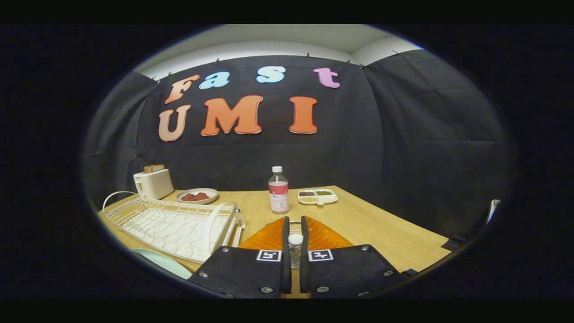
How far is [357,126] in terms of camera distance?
2.547 ft

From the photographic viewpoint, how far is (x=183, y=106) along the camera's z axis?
0.648m

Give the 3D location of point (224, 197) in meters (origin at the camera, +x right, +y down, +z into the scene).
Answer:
(-0.300, 0.159, 0.617)

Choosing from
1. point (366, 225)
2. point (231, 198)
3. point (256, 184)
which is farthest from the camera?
point (256, 184)

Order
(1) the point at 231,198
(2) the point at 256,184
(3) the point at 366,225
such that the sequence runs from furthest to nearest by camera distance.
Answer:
(2) the point at 256,184, (1) the point at 231,198, (3) the point at 366,225

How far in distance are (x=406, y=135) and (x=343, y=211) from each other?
662mm

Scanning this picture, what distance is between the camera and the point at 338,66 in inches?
29.03

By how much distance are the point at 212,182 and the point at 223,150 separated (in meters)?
0.206

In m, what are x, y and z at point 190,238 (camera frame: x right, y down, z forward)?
(-0.232, 0.191, 0.244)

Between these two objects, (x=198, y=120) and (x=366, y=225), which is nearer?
(x=366, y=225)

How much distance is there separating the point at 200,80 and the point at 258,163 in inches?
29.57

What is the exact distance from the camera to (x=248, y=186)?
0.736m

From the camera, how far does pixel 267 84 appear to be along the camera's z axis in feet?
2.295

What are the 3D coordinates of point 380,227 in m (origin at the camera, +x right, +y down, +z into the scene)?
(0.230, 0.175, 0.293)

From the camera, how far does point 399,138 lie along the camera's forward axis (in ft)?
2.235

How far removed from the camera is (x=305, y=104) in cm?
73.4

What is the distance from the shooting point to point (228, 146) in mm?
707

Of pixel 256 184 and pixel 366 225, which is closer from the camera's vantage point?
pixel 366 225

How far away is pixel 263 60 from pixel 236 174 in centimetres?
82.6

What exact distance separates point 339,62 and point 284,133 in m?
0.763

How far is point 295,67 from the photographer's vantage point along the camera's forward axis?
2.317 ft

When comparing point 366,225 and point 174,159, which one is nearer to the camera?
point 366,225

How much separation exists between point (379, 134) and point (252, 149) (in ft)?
2.536
